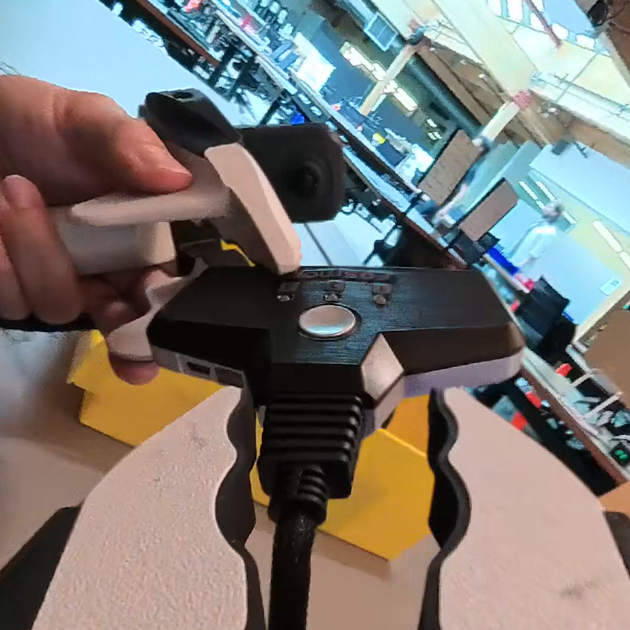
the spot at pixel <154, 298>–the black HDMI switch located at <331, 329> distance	11 cm
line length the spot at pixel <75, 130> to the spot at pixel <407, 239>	369 cm
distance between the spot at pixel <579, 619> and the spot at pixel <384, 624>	37 cm
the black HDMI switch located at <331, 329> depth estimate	15 cm
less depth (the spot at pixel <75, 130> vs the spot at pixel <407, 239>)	The spot at pixel <75, 130>
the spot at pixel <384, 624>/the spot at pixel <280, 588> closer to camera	The spot at pixel <280, 588>
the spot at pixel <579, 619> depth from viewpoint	7 cm
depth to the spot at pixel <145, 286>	25 cm
